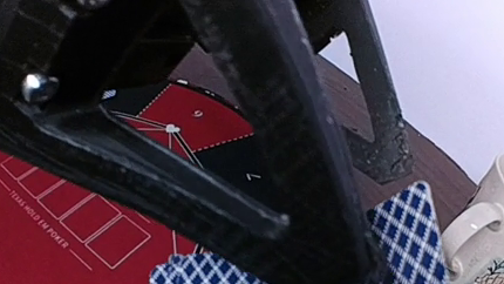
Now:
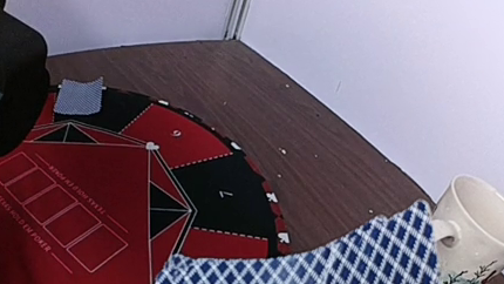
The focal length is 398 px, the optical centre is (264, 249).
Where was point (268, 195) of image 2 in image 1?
hidden
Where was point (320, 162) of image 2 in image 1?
hidden
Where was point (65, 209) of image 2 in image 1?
[82, 201]
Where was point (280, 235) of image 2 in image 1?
hidden
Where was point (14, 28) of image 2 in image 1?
moved
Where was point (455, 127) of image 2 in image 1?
[490, 99]
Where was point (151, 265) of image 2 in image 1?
hidden
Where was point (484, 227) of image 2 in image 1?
out of view
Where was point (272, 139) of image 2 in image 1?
hidden
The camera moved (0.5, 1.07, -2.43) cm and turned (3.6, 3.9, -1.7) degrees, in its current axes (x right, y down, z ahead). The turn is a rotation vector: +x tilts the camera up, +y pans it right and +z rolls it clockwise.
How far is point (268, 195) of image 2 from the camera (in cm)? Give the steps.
Match in image 1: hidden, so can't triangulate
Depth ≈ 44.6 cm
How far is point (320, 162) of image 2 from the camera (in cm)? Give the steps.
Match in image 1: hidden, so can't triangulate
Depth ≈ 52.4 cm
